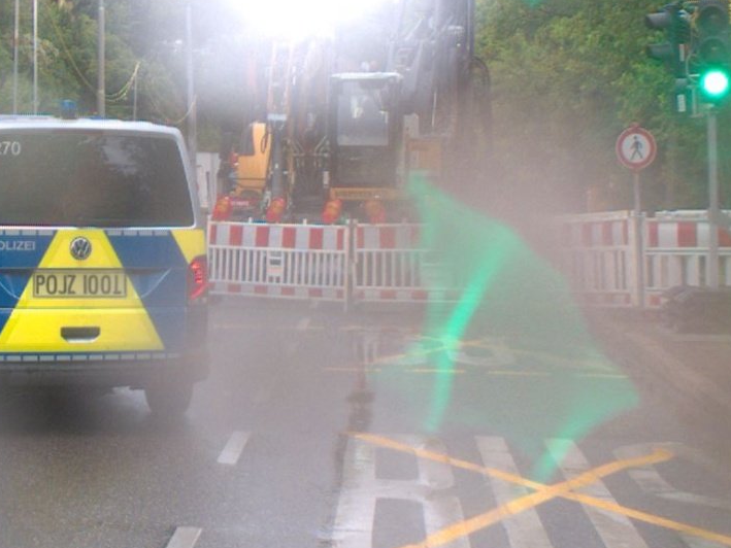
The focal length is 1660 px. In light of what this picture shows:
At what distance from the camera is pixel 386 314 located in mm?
20664

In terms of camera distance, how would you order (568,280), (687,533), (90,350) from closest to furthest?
1. (687,533)
2. (90,350)
3. (568,280)

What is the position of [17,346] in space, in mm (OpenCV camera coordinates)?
(-2084, 423, 9865)

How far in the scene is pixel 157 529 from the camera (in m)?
7.72

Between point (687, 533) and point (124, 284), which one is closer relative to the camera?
point (687, 533)

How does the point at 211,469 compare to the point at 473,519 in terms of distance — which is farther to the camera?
the point at 211,469

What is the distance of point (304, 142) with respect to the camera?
2647 cm

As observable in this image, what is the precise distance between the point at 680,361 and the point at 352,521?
6560 millimetres

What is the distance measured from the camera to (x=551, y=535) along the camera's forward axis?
7.85 m

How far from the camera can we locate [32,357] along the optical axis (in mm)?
9862

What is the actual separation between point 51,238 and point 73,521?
2570 mm

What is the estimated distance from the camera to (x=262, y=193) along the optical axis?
25.9 metres

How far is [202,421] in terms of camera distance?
10406 millimetres

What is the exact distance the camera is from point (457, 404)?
40.1 feet

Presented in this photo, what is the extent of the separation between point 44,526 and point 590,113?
115 ft

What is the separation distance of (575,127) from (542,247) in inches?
1095

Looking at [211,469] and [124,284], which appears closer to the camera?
[211,469]

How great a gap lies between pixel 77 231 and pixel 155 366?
0.93 meters

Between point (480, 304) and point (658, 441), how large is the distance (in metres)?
10.8

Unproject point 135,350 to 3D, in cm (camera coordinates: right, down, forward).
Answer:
(-139, 45, 1008)

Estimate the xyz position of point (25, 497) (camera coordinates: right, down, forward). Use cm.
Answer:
(-169, 107, 823)

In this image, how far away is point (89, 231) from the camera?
392 inches

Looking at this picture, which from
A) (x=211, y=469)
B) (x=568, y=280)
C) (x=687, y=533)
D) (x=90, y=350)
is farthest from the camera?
(x=568, y=280)
